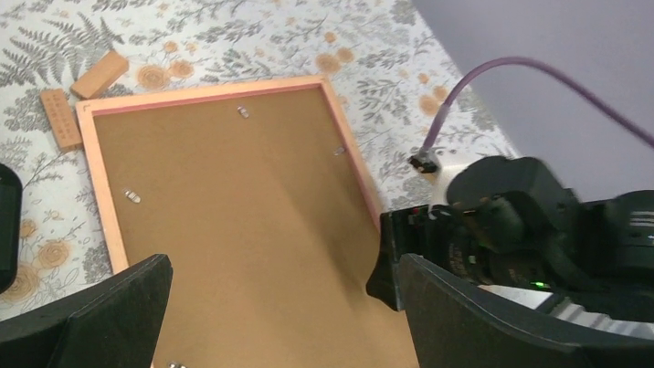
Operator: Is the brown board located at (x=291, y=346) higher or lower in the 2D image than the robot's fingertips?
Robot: lower
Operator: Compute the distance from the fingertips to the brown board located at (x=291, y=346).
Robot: 31.6 cm
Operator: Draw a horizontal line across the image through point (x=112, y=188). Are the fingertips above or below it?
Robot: below
